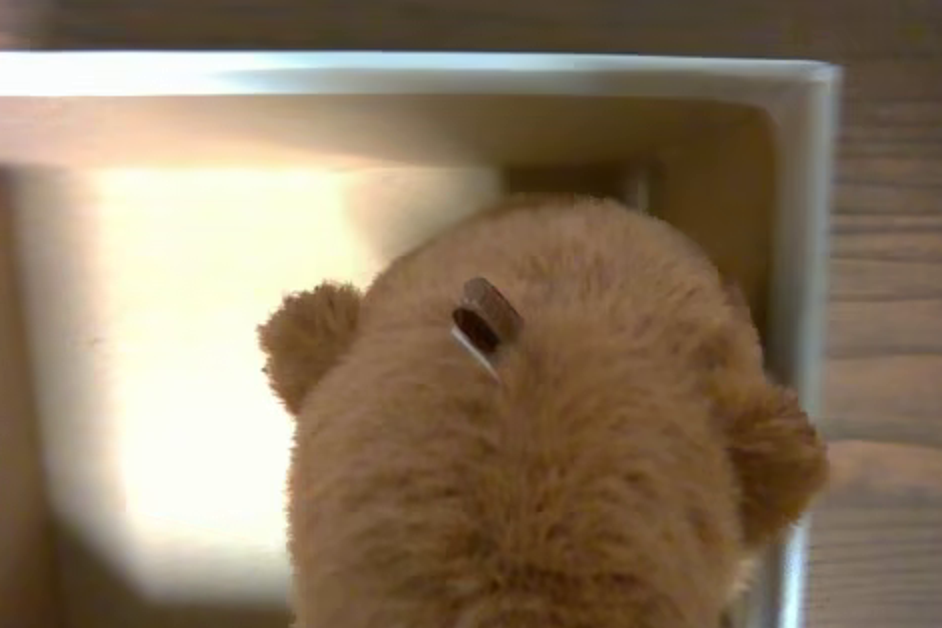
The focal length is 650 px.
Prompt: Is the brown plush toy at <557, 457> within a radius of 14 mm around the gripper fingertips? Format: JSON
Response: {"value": false}

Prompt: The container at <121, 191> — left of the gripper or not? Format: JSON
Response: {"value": true}

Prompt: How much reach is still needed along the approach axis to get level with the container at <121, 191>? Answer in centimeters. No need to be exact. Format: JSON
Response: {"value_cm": 11}

